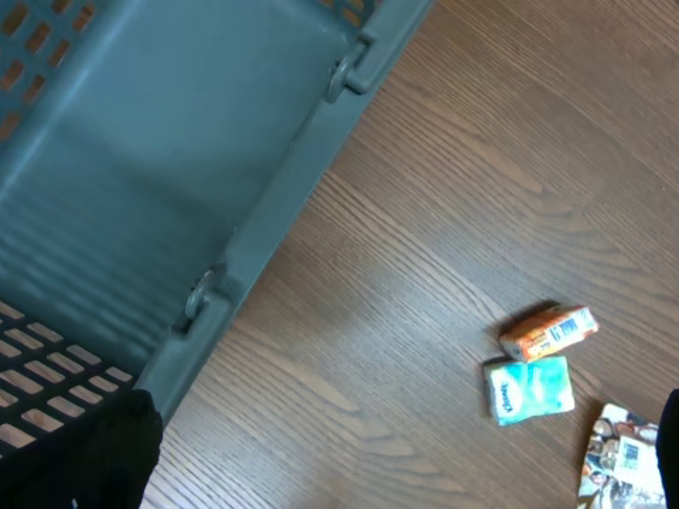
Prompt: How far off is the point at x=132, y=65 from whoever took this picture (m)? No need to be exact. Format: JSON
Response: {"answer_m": 0.43}

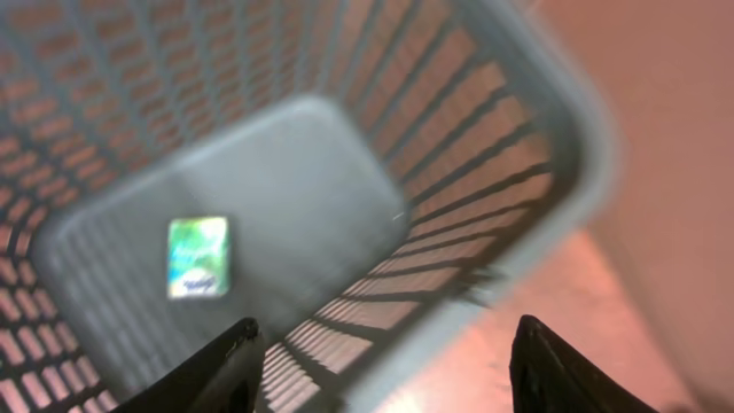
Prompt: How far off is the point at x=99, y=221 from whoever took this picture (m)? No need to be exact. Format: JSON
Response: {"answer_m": 0.38}

